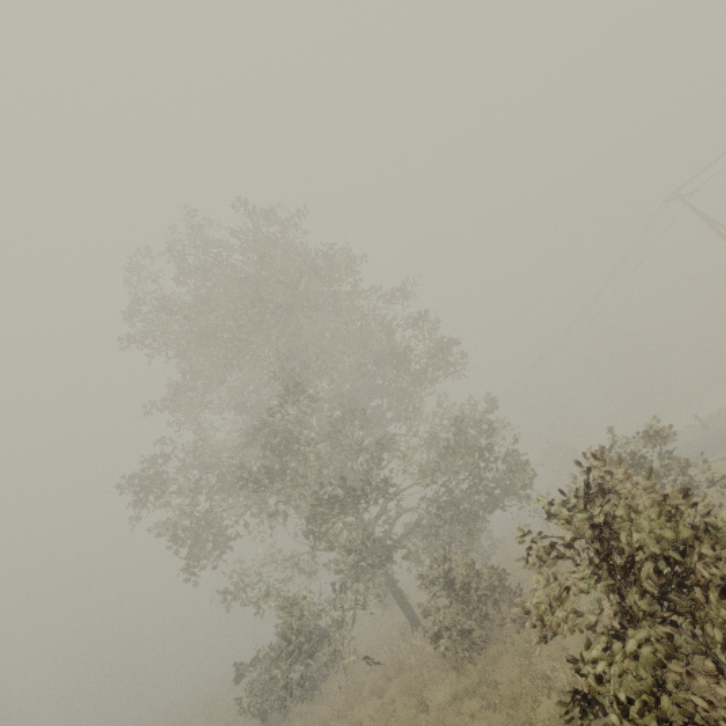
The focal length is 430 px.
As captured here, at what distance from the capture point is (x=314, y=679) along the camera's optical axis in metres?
16.7

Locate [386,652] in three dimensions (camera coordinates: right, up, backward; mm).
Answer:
(779, -10102, -15575)

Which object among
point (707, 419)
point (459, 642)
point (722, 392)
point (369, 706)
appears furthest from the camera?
point (722, 392)

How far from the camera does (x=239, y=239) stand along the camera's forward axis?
58.9ft

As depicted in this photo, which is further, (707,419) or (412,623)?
(707,419)

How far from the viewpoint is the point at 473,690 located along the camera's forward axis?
935 cm

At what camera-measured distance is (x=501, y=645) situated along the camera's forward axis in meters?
11.2

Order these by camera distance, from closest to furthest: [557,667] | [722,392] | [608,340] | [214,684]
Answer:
[557,667]
[214,684]
[722,392]
[608,340]

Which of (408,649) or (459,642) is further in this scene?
(408,649)

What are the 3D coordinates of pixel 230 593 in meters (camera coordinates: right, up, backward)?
(-5.49, -9.47, -17.99)

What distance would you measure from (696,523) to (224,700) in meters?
32.2

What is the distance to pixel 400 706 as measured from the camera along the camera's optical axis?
10608 millimetres

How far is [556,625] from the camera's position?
16.5 feet

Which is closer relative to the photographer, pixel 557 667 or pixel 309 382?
pixel 557 667

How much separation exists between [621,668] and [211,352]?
54.2 ft

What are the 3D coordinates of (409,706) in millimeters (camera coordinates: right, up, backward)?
(1067, -8076, -10543)

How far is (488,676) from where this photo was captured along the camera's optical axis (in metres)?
9.85

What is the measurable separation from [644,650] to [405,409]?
1324 cm

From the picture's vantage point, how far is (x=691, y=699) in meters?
4.38

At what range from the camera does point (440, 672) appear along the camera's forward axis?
38.8 ft
